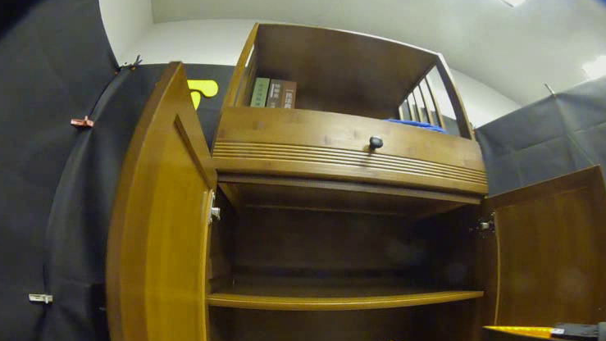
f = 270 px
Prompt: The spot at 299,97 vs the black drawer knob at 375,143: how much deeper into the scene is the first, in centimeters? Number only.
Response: 55.1

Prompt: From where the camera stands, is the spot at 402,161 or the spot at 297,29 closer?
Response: spot at 402,161

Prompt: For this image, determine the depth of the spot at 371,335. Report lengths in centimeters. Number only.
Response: 61.8

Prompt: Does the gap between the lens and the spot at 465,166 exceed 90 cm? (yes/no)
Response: No.

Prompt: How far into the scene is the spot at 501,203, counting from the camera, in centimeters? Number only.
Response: 42.3

